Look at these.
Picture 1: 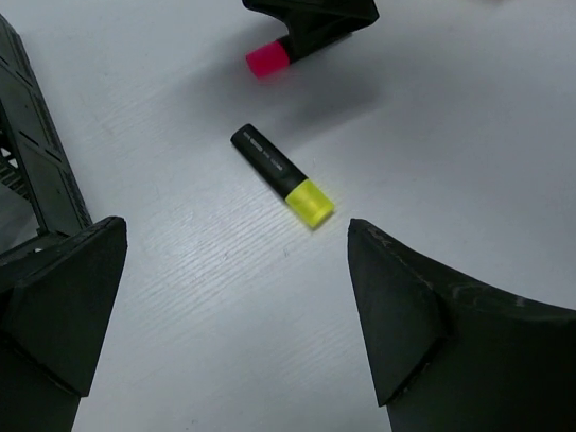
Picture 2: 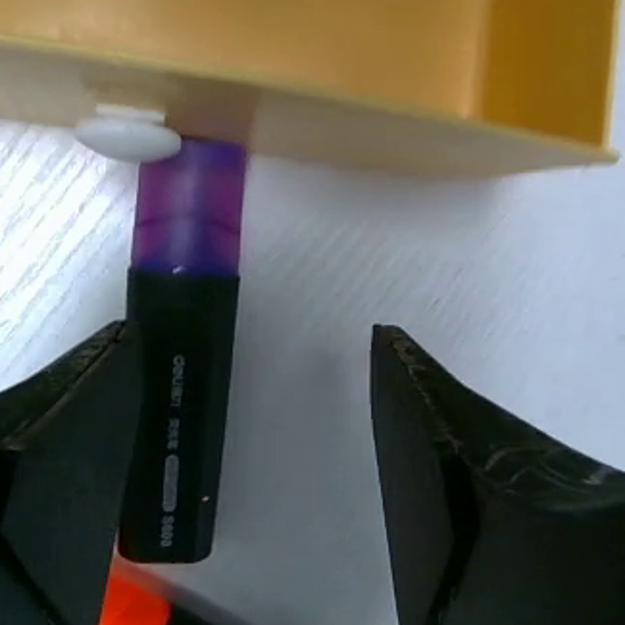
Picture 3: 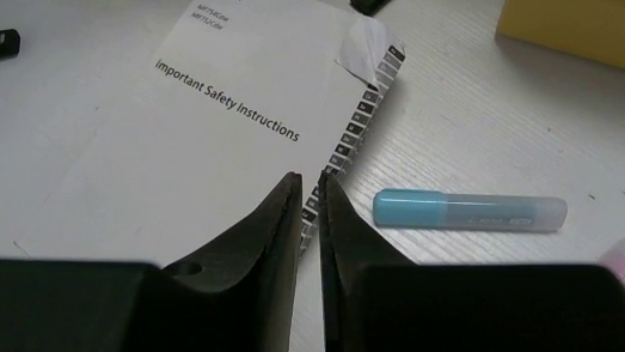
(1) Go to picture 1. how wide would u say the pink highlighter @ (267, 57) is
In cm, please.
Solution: The pink highlighter @ (267, 57) has a width of 3.7 cm.
